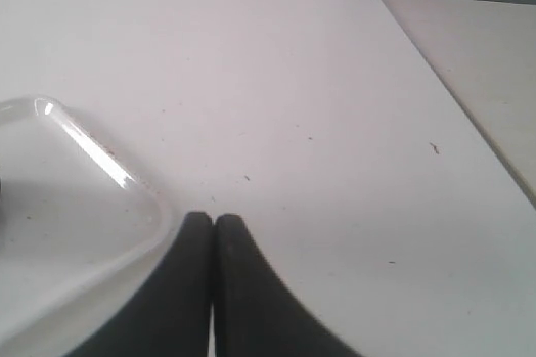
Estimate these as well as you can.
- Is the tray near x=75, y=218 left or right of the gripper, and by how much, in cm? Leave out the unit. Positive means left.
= +8.8
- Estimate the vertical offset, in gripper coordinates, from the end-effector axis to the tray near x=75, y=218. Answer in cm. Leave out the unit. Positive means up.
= -10.7
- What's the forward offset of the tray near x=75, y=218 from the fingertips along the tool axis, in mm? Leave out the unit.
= 188
